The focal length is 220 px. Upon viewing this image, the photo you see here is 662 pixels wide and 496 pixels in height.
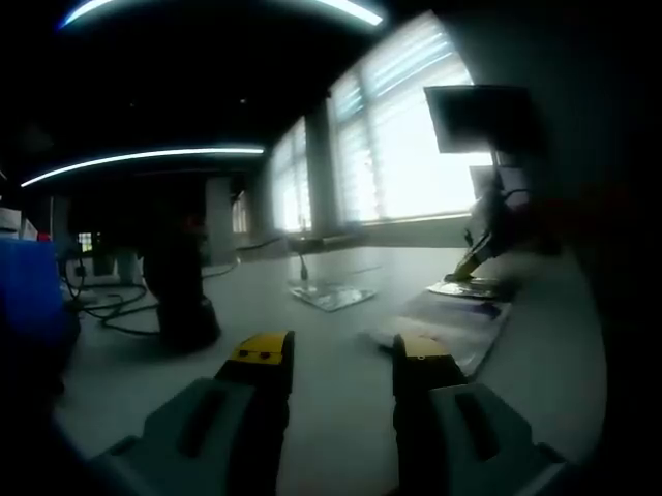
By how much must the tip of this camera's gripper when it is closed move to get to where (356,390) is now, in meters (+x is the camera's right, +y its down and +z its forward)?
(0.020, 0.074, 0.045)

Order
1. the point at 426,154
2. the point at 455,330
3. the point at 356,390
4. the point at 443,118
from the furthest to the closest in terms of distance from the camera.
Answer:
the point at 426,154, the point at 443,118, the point at 455,330, the point at 356,390

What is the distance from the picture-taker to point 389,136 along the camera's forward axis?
1.863 metres

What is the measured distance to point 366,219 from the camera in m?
2.301

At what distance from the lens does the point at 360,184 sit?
230.4cm

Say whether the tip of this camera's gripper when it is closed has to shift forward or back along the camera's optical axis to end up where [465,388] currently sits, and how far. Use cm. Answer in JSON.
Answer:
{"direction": "back", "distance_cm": 7.1}

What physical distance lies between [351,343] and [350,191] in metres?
2.344

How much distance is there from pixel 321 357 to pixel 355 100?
2.696 meters

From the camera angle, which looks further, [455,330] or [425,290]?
[425,290]

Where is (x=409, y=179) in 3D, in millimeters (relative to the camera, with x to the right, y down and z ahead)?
(630, -639, 1773)

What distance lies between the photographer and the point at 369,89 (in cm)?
190.4

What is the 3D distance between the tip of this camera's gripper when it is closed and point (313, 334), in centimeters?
19.6

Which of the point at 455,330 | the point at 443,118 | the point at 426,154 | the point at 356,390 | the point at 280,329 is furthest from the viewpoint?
the point at 426,154

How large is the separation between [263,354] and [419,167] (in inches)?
74.38

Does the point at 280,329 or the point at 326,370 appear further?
the point at 280,329

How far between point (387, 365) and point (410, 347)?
132 mm

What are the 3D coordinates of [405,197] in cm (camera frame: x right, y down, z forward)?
(60.8, -48.0, 183.0)

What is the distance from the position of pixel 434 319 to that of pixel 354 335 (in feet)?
0.386

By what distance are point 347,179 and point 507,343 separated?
248.8cm

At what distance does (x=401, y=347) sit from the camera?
0.310 ft

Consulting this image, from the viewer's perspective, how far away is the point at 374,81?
71.22 inches

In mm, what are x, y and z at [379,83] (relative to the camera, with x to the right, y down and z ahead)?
(445, -1791, 1779)

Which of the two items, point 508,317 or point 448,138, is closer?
point 508,317

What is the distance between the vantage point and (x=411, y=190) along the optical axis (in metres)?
1.771

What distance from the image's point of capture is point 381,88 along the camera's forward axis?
177.9cm

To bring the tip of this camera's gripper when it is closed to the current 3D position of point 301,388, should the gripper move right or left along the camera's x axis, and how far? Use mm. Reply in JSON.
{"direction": "left", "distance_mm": 32}

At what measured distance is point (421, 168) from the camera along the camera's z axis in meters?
1.649
